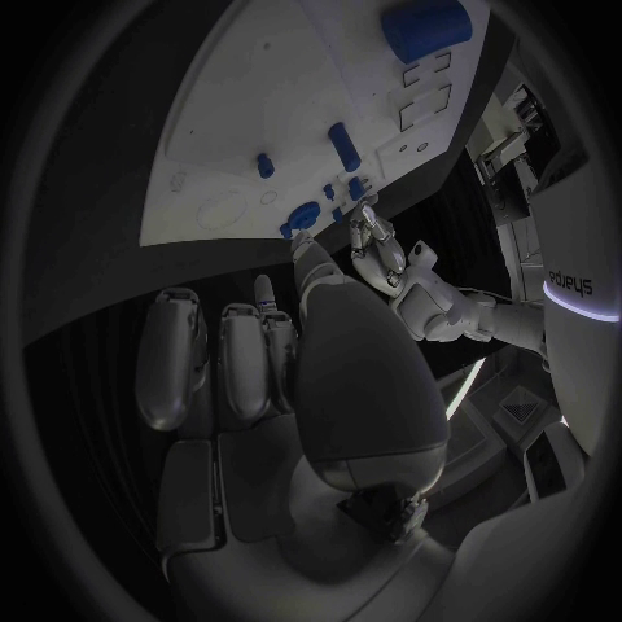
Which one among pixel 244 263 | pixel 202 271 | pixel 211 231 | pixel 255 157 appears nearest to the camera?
pixel 255 157

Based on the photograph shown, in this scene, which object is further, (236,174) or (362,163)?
(362,163)

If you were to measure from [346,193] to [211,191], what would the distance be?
0.241m

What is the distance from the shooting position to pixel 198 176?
0.399ft

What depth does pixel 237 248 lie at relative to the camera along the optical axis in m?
0.301

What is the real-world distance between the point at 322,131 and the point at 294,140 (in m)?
0.026

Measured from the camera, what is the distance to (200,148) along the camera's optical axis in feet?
0.284

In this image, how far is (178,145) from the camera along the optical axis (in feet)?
0.243

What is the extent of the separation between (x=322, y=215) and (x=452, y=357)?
135.9cm

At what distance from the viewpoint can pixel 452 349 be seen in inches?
40.54

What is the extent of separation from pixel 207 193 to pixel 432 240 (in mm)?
1473

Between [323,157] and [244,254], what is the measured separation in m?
0.238

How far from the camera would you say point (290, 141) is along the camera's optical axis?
0.124 m

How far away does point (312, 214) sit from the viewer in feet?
0.941

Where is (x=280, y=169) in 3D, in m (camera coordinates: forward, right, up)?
(0.151, -0.026, 0.113)

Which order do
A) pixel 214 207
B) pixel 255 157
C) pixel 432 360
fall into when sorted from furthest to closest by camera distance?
pixel 432 360 → pixel 214 207 → pixel 255 157

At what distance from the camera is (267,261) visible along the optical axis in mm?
457

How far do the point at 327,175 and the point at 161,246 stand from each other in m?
0.236

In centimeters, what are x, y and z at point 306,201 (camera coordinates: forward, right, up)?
(26.5, -0.1, 14.3)

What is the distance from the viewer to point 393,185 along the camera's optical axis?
0.340 metres

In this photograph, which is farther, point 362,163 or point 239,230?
point 239,230

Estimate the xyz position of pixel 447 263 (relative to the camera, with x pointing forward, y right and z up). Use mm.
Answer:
(1064, 1083, 286)

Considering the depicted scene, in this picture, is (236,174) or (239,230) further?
(239,230)
